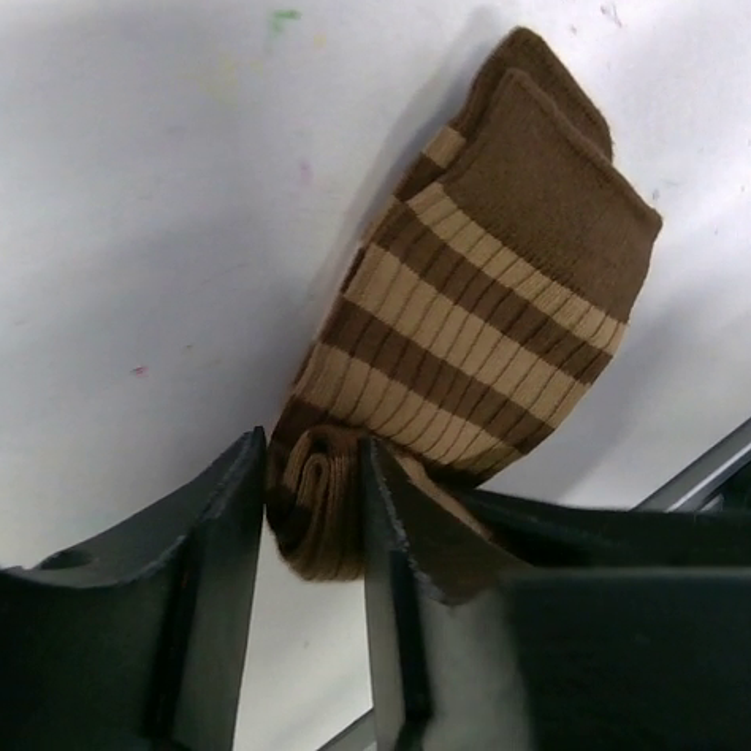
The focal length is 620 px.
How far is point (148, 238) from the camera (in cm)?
12.8
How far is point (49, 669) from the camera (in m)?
0.05
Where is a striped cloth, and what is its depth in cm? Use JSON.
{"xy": [482, 311], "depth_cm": 15.3}
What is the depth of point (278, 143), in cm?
13.5
